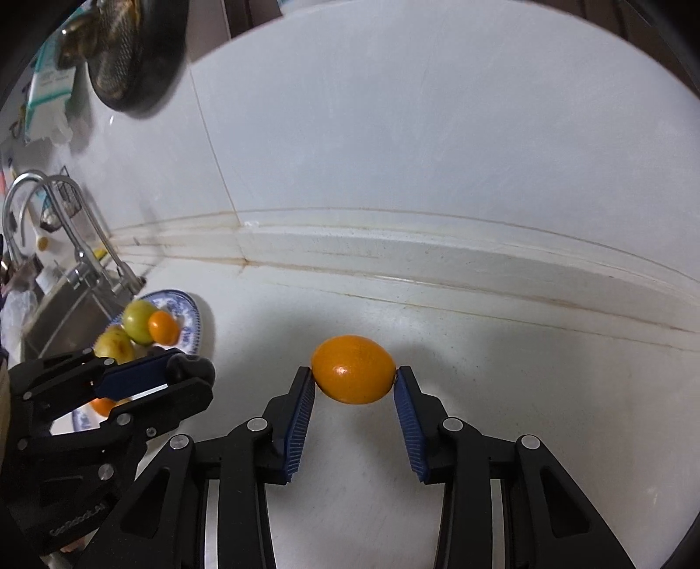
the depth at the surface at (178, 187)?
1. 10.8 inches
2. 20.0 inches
1.
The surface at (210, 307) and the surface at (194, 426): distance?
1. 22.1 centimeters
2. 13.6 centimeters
2.
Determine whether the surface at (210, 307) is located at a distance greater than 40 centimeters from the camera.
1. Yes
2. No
2.
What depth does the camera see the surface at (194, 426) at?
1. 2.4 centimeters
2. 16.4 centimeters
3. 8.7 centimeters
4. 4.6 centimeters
2.
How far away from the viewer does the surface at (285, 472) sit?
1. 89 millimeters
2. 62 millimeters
2.
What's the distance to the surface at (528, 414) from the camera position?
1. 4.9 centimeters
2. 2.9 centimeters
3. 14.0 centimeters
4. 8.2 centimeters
3.
